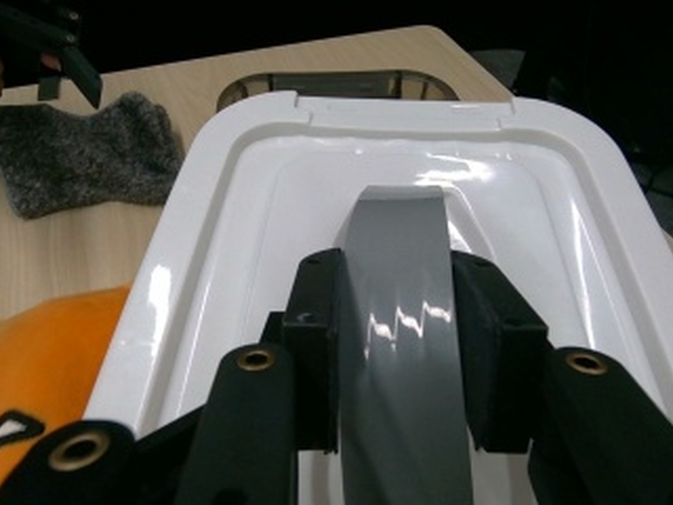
Query: Can you tell me which is farther away, the surface at x=57, y=83 or the surface at x=606, y=381?
Result: the surface at x=57, y=83
Query: Can you measure the surface at x=57, y=83 to the rag at x=76, y=152, in inches?
Result: around 7.8in
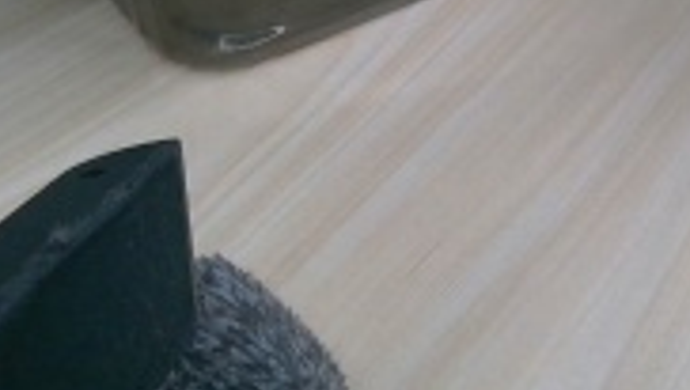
Query: Can you tell me which is farther away, the surface at x=544, y=92 or the surface at x=301, y=282?
Result: the surface at x=544, y=92
Query: Can you measure the surface at x=301, y=282 to the surface at x=544, y=92, in inches?
Result: around 4.2in
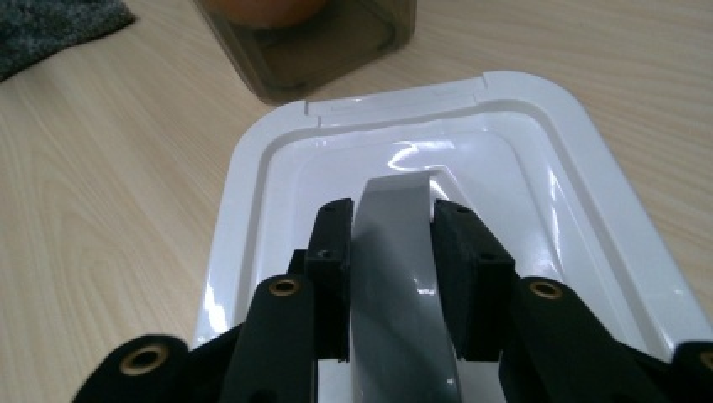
Query: Can you tell me which is farther away, the grey handle at x=396, y=252 or the surface at x=175, y=103?
Result: the surface at x=175, y=103
Query: Can you measure the surface at x=86, y=323 to the grey handle at x=396, y=252, in inches?
Result: around 6.9in
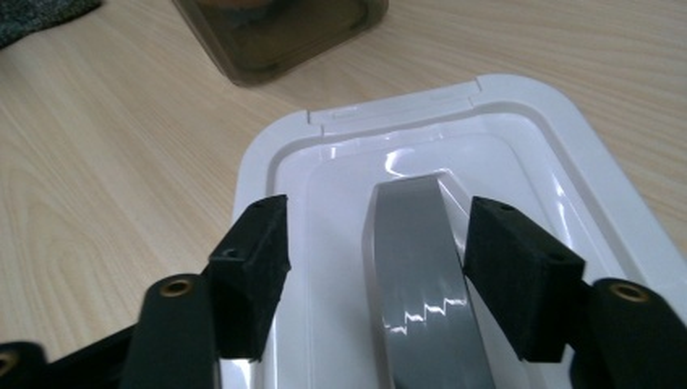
Query: Can you tell me which is farther away, the surface at x=639, y=247 or the surface at x=498, y=232?
Result: the surface at x=639, y=247
Query: Can you measure the surface at x=498, y=232 to the surface at x=485, y=107, in inches?
Result: around 4.9in
